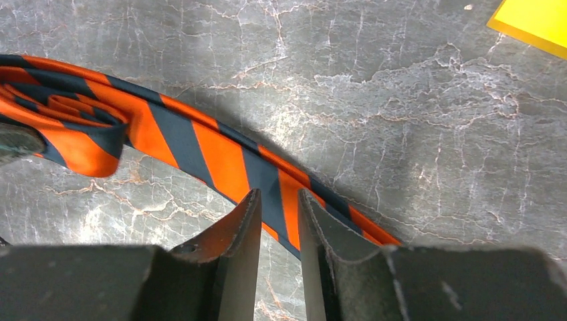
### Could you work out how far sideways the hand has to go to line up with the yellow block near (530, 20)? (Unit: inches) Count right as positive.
4.0

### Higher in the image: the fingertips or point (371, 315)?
the fingertips

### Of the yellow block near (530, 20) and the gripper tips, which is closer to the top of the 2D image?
the yellow block near (530, 20)

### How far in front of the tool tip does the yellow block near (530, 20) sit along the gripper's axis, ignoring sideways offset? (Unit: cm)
3.5

